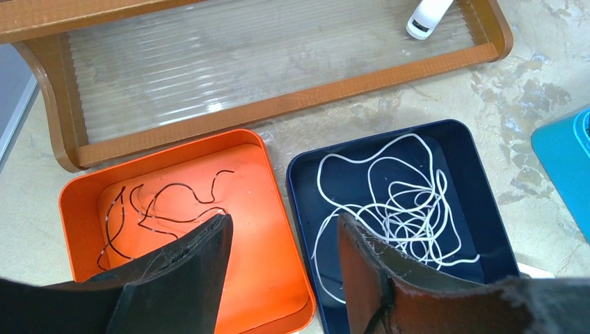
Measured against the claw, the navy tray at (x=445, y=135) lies right.
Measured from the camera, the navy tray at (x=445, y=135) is 12.3 inches away.
